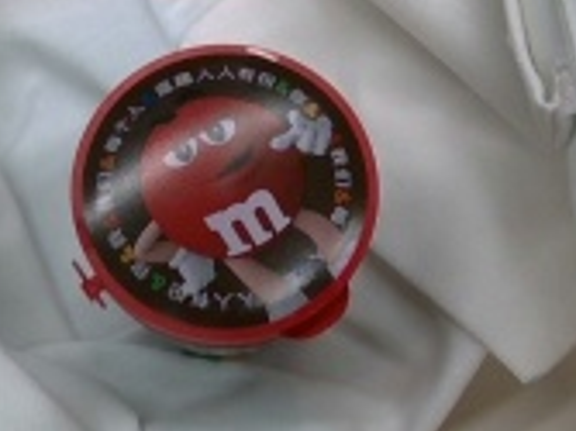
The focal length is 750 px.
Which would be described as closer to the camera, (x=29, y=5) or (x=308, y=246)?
(x=308, y=246)

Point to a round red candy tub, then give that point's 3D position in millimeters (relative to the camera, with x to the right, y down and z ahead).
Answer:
[225,194], at (-13, -4, 152)

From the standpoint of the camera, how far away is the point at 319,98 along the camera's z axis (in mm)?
161

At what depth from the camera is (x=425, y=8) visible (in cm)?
21.5

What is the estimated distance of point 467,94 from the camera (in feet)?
0.763

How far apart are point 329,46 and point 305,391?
110mm

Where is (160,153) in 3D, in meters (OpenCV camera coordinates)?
(-0.027, -0.013, 0.154)

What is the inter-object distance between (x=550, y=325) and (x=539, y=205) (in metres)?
0.043

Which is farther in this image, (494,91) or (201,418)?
(494,91)

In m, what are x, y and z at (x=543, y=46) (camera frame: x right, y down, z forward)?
(0.060, -0.041, 0.183)

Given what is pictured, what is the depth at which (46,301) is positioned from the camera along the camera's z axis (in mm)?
221

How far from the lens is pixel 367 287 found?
0.730ft

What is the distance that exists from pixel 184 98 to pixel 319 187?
3.4 centimetres

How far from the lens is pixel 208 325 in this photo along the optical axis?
5.84 inches

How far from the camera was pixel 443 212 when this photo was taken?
0.710 feet

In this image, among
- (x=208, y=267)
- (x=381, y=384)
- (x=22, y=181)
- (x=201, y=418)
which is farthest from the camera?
(x=22, y=181)

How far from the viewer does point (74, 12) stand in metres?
0.241

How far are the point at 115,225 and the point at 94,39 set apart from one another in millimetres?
111
